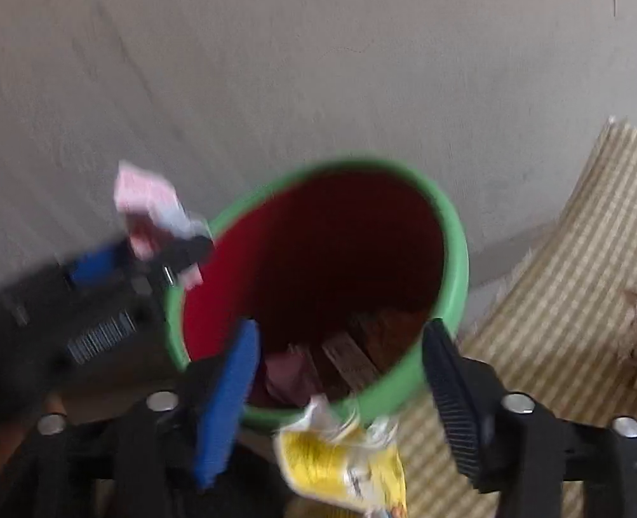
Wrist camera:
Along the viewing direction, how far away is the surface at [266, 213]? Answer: 39.1 centimetres
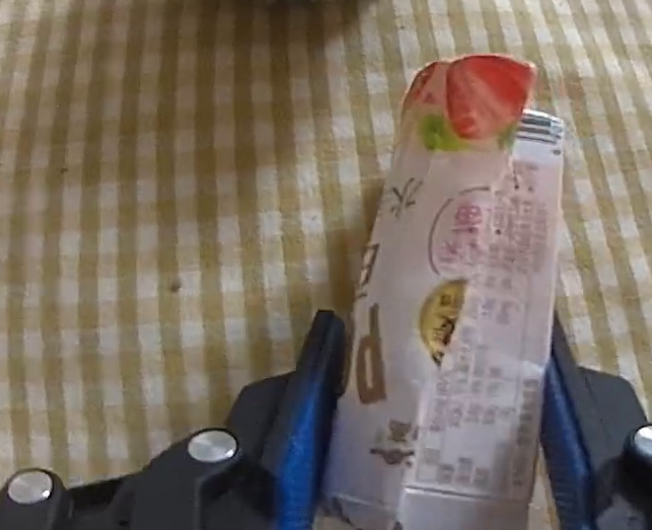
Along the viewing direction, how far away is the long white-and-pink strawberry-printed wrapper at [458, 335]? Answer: 9.9 centimetres
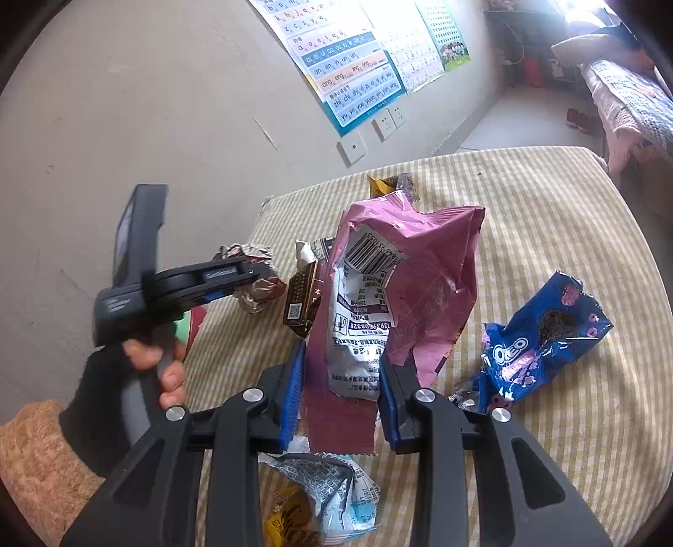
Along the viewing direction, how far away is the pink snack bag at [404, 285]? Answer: 11.3 centimetres
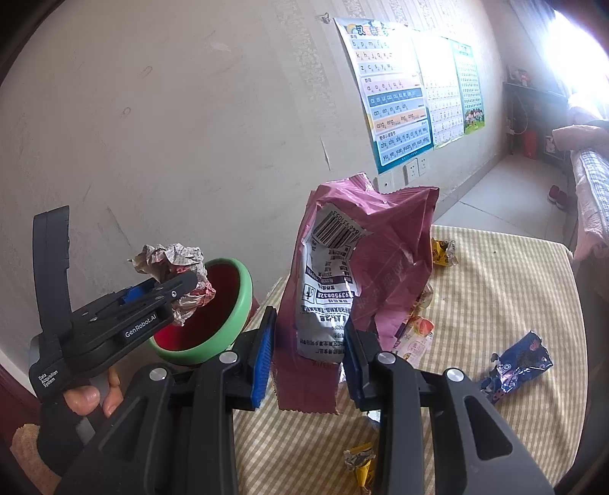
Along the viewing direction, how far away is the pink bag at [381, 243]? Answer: 11.4 centimetres
